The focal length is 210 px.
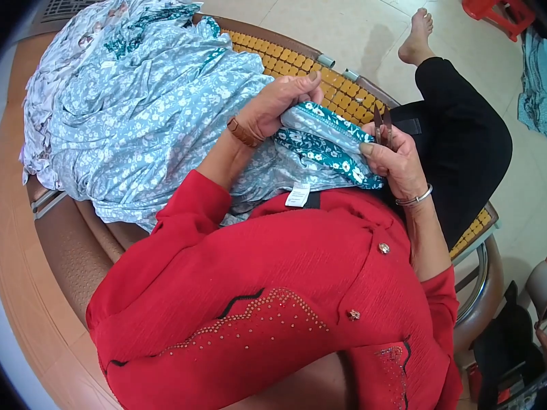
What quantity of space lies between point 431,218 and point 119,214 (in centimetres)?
49.1

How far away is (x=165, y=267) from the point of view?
0.142 meters

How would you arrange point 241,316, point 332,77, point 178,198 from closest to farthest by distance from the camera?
point 241,316 → point 178,198 → point 332,77

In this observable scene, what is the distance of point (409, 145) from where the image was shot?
0.685 feet

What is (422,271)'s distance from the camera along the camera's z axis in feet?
0.787

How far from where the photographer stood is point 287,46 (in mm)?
365

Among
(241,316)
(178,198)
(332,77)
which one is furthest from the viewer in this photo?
(332,77)

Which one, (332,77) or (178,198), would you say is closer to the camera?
(178,198)

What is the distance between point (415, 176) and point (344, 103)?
242 mm

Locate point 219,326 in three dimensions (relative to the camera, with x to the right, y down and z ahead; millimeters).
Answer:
(-33, 72, 107)

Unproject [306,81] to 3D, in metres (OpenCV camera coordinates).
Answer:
(0.036, -0.144, 0.211)

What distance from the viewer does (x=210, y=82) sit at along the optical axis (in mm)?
276

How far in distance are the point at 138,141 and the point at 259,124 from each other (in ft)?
0.651

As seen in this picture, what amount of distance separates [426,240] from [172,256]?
30.4cm

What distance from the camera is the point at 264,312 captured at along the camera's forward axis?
0.386 ft

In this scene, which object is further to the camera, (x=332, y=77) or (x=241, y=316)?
(x=332, y=77)

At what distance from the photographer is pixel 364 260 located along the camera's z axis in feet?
0.514

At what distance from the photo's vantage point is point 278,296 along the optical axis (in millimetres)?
127

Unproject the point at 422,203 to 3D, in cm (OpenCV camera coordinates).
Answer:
(19.1, -0.4, 22.1)

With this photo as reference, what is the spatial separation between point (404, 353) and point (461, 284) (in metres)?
0.525

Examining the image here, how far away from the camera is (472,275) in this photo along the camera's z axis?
37.5cm

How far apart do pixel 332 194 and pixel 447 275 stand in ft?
0.731
